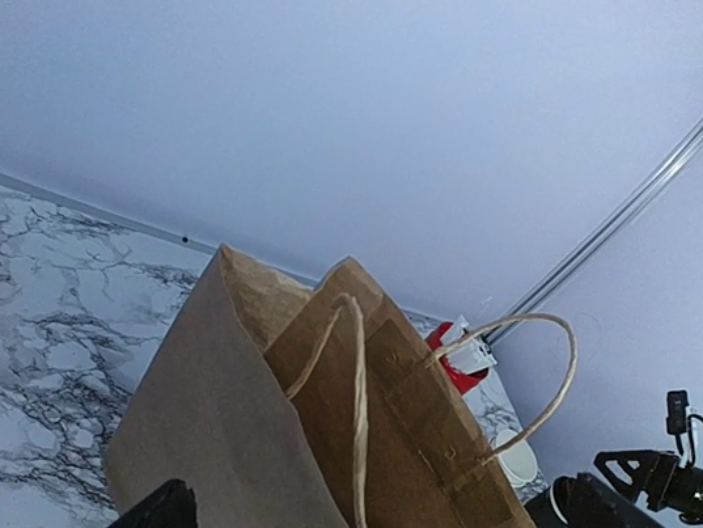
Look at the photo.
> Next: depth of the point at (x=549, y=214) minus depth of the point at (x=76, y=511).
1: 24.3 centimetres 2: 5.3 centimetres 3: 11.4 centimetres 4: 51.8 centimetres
4: 51.8 centimetres
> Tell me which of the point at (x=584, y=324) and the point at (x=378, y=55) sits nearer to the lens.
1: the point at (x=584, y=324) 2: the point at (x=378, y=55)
2: the point at (x=378, y=55)
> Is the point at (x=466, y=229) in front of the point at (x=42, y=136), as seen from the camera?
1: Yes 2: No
2: No
